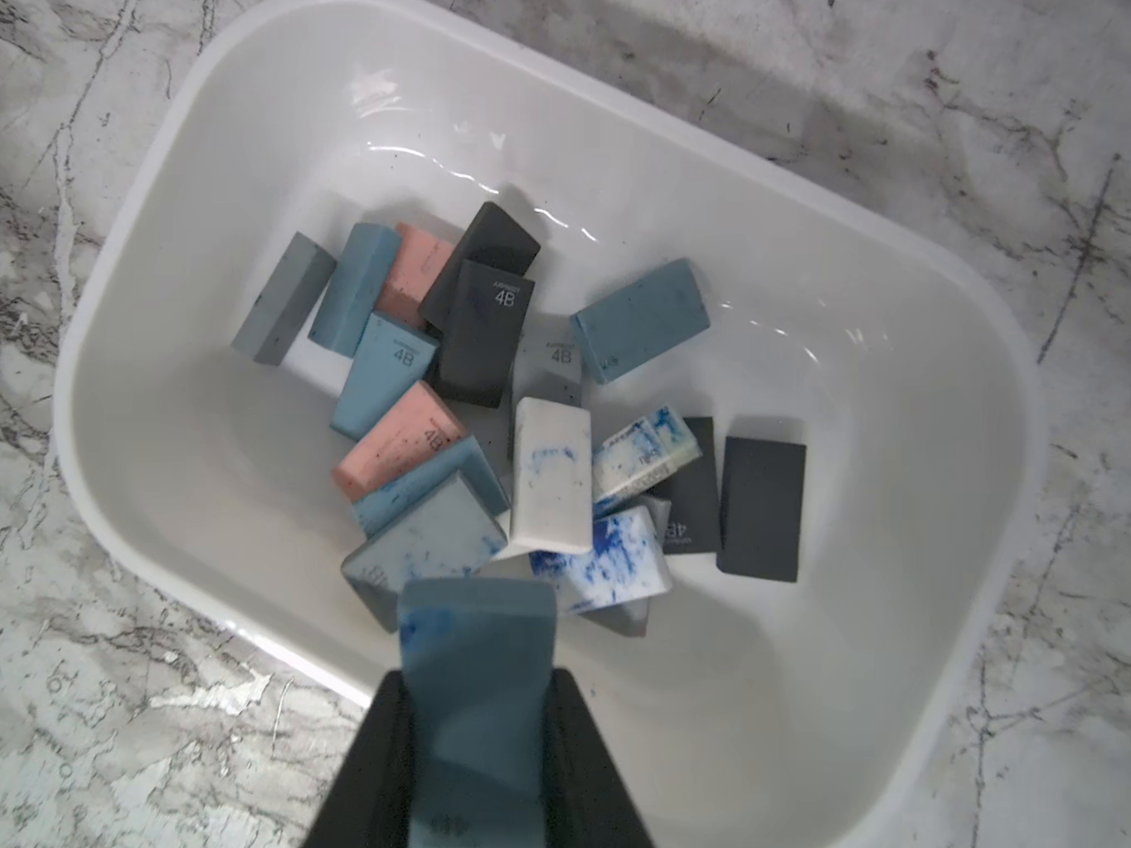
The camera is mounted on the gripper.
> With y measured downward from the top of the image, whose center has the lower y number, the black eraser at <761, 501> or the blue eraser at <650, 315>? Format: JSON
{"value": "the blue eraser"}
> Would the black eraser at <761, 501> be on the right or left hand side of a person facing the camera head-on? Format: JSON
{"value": "left"}
